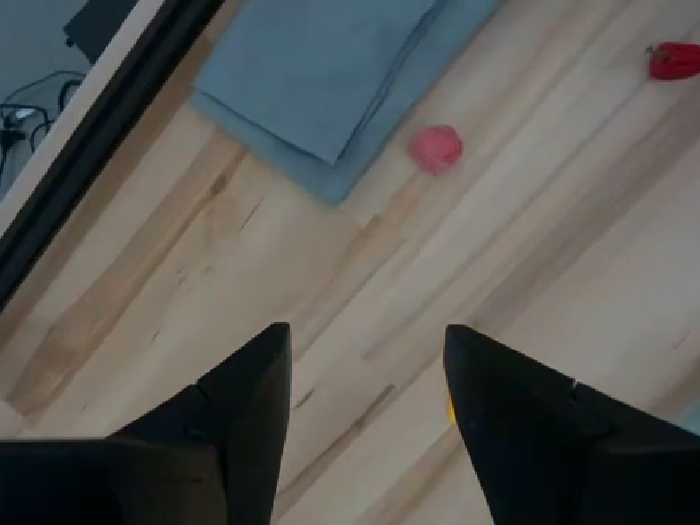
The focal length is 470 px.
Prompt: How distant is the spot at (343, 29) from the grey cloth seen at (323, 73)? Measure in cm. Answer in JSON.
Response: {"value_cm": 2.7}

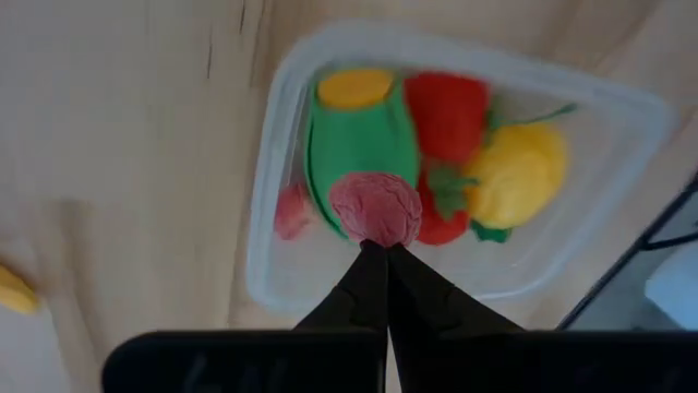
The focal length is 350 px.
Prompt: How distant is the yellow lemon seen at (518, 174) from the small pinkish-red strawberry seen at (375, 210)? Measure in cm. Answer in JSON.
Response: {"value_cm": 8.6}

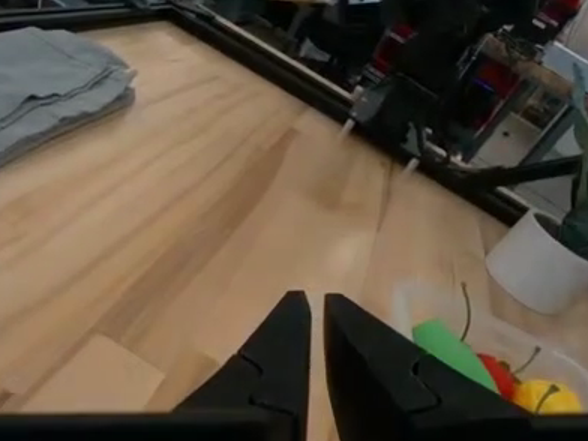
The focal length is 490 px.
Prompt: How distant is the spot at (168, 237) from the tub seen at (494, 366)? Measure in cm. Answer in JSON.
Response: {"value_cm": 23.8}

